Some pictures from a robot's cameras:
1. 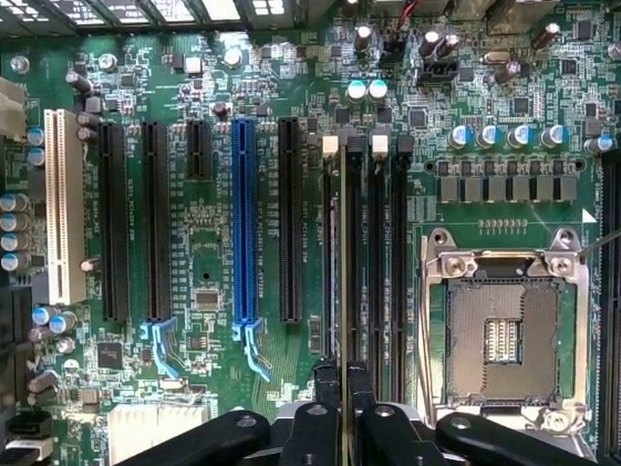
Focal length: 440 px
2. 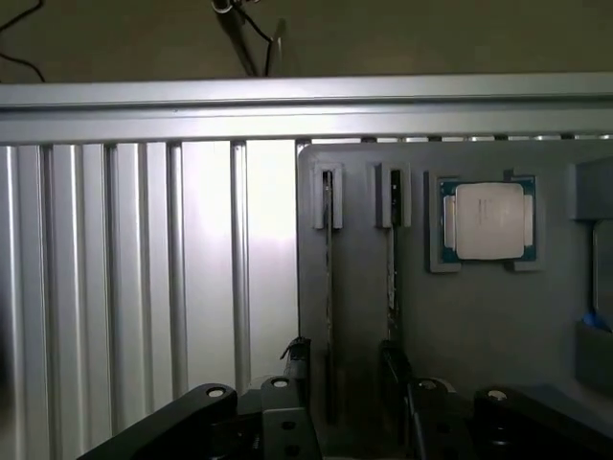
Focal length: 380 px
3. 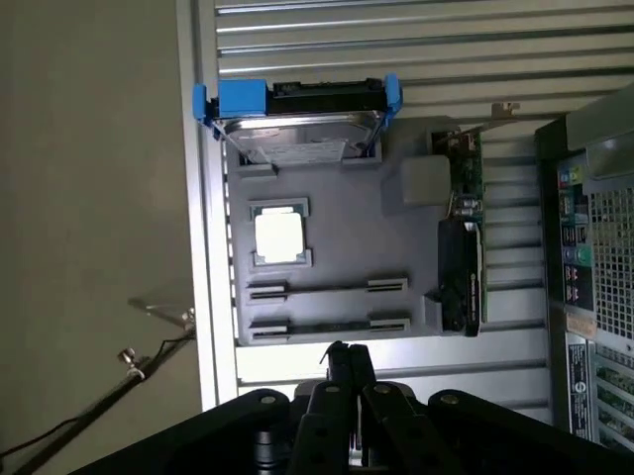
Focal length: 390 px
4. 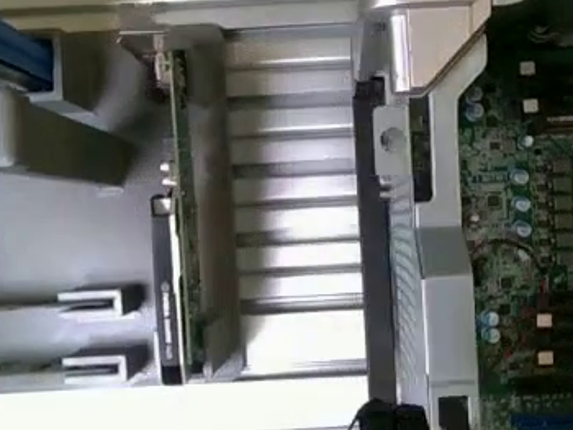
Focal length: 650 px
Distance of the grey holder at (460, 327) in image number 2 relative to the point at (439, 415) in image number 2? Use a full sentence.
The Euclidean distance from the point at (439, 415) in image number 2 to the grey holder at (460, 327) in image number 2 measures 14.4 cm.
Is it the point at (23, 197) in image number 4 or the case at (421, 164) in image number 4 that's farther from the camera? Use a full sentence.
Measured from the camera, the farther of the point at (23, 197) in image number 4 and the case at (421, 164) in image number 4 is the point at (23, 197) in image number 4.
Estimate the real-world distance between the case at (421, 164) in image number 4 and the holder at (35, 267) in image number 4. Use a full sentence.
Taking depth into account, the case at (421, 164) in image number 4 and the holder at (35, 267) in image number 4 are 25.2 cm apart.
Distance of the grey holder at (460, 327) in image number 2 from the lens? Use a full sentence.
Seen from the camera, the grey holder at (460, 327) in image number 2 lies at a depth of 21.8 cm.
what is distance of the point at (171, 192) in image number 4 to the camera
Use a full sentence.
The distance between the lens and the point at (171, 192) in image number 4 is 31.1 cm.
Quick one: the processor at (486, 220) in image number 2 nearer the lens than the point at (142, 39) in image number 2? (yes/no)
Yes
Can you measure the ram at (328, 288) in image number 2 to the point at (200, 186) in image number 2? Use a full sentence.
The vector from the ram at (328, 288) in image number 2 to the point at (200, 186) in image number 2 has a length of 9.9 cm.
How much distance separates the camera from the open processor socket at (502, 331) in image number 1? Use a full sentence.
Seen from the camera, the open processor socket at (502, 331) in image number 1 lies at a depth of 19.7 cm.
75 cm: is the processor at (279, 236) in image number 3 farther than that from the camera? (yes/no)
No
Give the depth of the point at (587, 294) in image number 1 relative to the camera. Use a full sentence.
Looking through the camera, the point at (587, 294) in image number 1 is about 19.6 cm away.
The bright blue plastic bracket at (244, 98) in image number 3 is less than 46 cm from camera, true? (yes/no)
Yes
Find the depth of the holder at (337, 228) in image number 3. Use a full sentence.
The z-distance from the camera to the holder at (337, 228) in image number 3 is 36.3 cm.
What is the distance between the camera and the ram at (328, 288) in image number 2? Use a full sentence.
The distance from the camera to the ram at (328, 288) in image number 2 comes out to 21.6 cm.
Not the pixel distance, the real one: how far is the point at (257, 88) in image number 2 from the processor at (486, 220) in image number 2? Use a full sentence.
From the point at (257, 88) in image number 2 to the processor at (486, 220) in image number 2 it is 15.3 cm.
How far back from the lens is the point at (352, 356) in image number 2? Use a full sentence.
The range from the camera to the point at (352, 356) in image number 2 is 21.8 cm.
